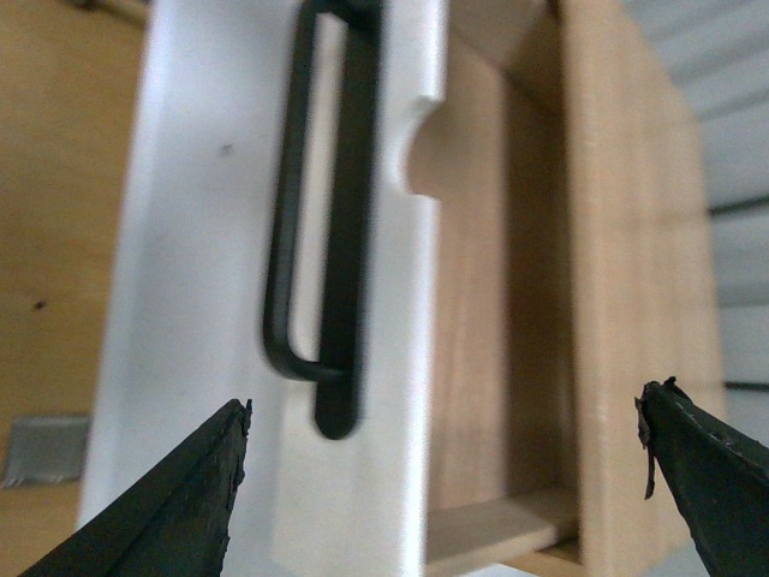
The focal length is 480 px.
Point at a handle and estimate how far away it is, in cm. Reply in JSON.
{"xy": [334, 372], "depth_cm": 16.9}
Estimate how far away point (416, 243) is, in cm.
16.9
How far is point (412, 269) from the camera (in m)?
0.168
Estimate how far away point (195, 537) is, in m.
0.078
